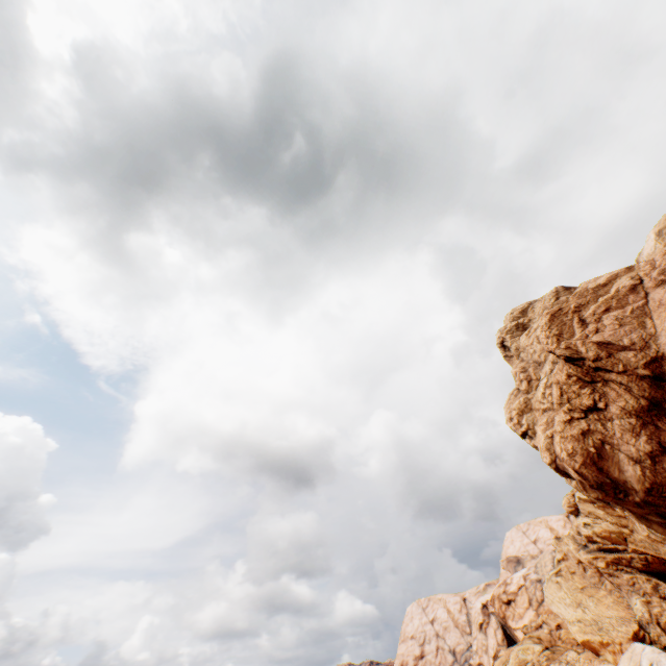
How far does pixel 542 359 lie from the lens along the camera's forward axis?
23355mm

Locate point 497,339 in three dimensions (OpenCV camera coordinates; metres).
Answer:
(17.48, 0.67, 34.37)

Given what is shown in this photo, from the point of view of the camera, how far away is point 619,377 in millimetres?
16827

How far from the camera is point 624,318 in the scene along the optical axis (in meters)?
17.0

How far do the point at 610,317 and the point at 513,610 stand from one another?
289 ft

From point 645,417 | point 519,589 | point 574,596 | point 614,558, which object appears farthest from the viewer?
point 519,589

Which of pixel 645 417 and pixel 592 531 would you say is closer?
pixel 645 417

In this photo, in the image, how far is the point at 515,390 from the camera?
26.4 m

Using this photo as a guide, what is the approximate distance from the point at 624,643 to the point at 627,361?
5934 centimetres

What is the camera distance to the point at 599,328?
58.1 ft

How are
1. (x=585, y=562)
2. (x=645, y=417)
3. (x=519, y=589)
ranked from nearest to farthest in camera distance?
(x=645, y=417) → (x=585, y=562) → (x=519, y=589)

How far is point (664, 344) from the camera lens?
15.2m

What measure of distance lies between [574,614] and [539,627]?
13498 mm

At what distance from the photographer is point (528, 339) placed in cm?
2634

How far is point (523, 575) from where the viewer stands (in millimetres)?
76416

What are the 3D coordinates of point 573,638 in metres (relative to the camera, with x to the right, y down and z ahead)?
(43.42, 54.26, 58.71)

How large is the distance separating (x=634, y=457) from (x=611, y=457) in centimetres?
104

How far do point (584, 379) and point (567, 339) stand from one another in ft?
7.82

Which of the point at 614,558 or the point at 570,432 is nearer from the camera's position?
the point at 570,432

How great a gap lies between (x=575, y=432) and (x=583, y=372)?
131 inches

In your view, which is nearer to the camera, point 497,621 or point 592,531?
point 592,531

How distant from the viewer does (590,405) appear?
17868mm

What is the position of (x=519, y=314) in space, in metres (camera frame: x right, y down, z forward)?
(19.26, -1.88, 33.50)
